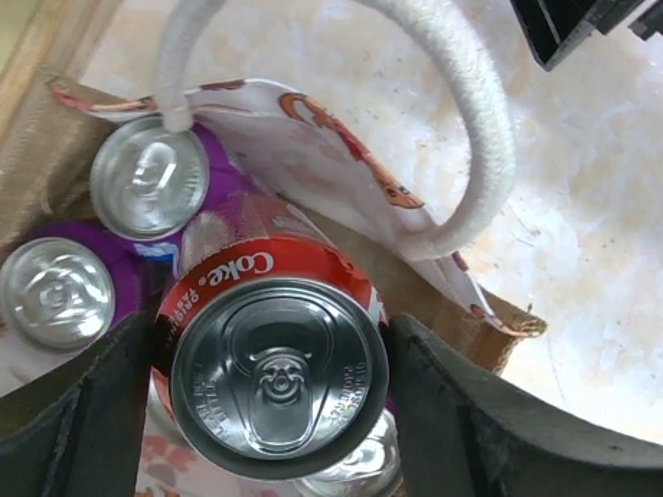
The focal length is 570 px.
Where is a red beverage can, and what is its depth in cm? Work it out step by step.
Location: (270, 368)
Edge pixels: (157, 337), (379, 337)
Span in the image = 379 − 157 = 222 px
True span ≈ 5.4 cm
Depth = focal length × true span ÷ span in the image = 570 × 5.4 ÷ 222 = 13.9 cm
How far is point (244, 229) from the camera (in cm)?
15.6
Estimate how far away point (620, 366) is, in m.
0.338
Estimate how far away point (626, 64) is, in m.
0.317
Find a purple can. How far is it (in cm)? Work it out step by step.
Location: (68, 284)
Edge pixels: (16, 331), (119, 243)
Span in the image = √((119 − 16)² + (331 − 243)²) = 135 px
True span ≈ 6.0 cm
Depth = focal length × true span ÷ span in the image = 570 × 6.0 ÷ 135 = 25.3 cm
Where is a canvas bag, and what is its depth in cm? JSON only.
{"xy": [55, 141], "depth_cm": 22.1}
